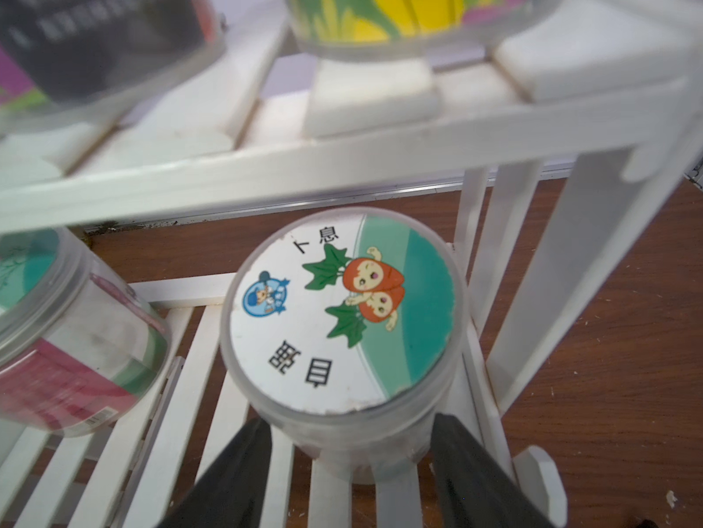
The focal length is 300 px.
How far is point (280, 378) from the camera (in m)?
0.092
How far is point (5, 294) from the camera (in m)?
0.132
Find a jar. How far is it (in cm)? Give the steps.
Pixel: (341, 332)
Opposite edges: (229, 290), (452, 377)
Size in the image = sqrt((452 - 229)^2 + (377 - 290)^2) = 239 px
True size ≈ 8.4 cm
Depth = focal length * true size / size in the image = 300 * 8.4 / 239 = 10.5 cm
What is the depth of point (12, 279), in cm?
13.7
